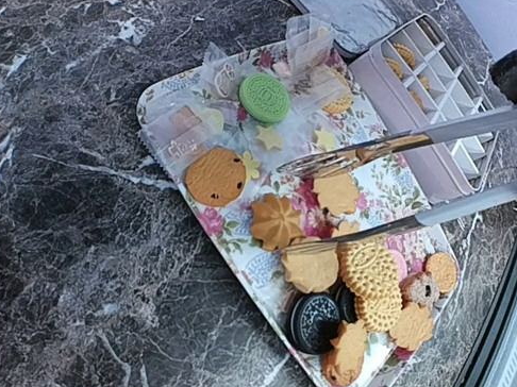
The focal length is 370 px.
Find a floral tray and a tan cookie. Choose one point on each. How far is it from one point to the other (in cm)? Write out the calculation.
Floral tray: at (392, 195), depth ≈ 34.5 cm
Tan cookie: at (216, 178), depth ≈ 24.0 cm
Offset across the image ≈ 14.9 cm
Depth offset = 34.5 − 24.0 = 10.5 cm
Straight-line distance = √(offset across the image² + depth offset²) = √(14.9² + 10.5²) = 18.2 cm
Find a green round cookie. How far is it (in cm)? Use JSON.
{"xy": [264, 96], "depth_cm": 27.8}
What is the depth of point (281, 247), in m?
0.258
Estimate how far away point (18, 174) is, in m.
0.181
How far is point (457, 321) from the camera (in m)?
0.373
